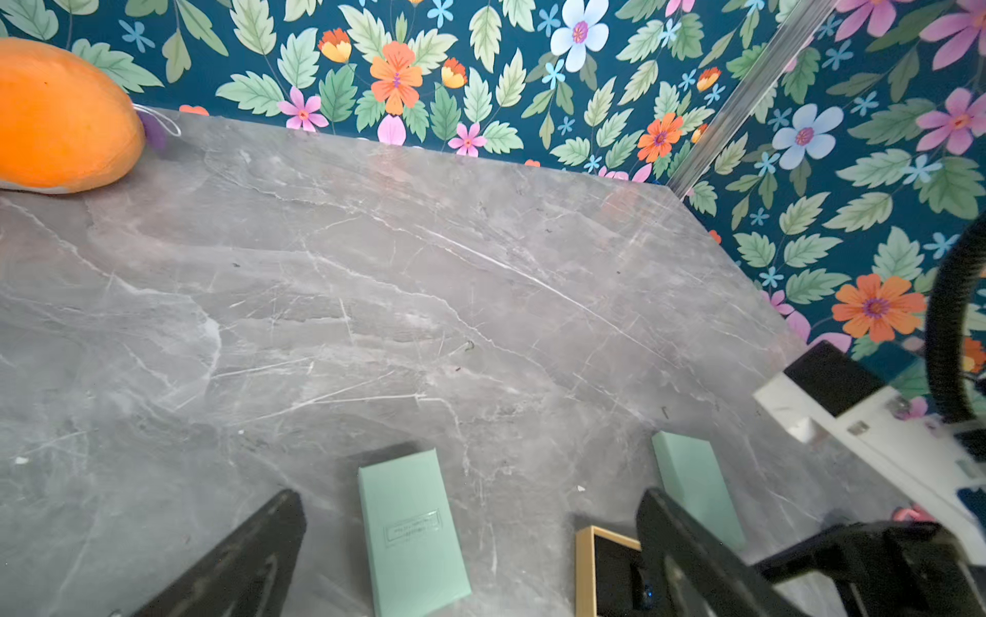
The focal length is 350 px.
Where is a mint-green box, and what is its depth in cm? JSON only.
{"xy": [419, 575], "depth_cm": 19.2}
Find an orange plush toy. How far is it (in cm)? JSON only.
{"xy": [70, 123], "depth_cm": 26.7}
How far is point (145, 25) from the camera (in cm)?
37.6
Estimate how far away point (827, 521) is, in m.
0.321
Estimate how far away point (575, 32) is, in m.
0.475
